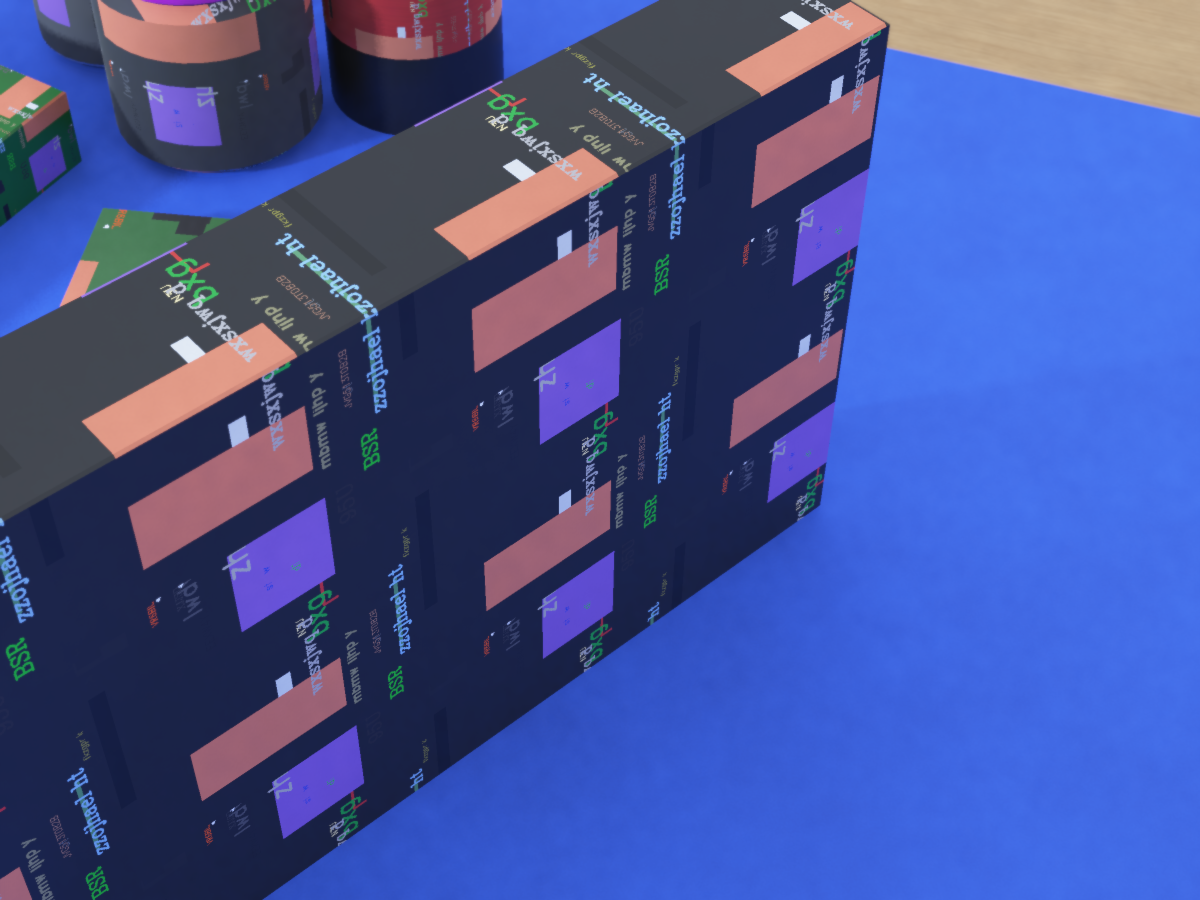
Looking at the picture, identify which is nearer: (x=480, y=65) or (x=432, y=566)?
(x=432, y=566)

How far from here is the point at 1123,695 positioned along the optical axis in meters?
0.645

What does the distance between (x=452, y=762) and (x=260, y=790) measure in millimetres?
84

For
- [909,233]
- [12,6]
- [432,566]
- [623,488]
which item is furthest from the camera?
[12,6]

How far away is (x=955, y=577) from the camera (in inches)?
26.69

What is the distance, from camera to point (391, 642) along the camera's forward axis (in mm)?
555

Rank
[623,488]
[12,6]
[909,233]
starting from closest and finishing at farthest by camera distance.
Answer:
[623,488] → [909,233] → [12,6]

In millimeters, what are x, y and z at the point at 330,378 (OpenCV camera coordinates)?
(-64, -17, 469)

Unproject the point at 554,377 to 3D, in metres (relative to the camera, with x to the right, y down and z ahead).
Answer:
(-0.012, -0.020, 0.534)

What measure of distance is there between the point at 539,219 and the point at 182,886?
0.716ft

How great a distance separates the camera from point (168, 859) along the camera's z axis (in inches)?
21.31

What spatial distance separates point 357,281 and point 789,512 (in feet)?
0.834

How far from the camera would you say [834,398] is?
65.8 centimetres

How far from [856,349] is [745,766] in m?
0.197

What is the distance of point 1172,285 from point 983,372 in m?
0.096

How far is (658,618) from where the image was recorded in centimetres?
66.2

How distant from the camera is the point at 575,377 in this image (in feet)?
1.777

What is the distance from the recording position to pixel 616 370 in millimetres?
554

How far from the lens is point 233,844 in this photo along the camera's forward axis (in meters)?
0.560

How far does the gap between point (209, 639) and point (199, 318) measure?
86mm

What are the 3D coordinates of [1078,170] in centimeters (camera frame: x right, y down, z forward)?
(20.2, -11.8, 82.8)

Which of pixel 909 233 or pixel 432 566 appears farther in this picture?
pixel 909 233

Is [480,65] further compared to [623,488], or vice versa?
[480,65]
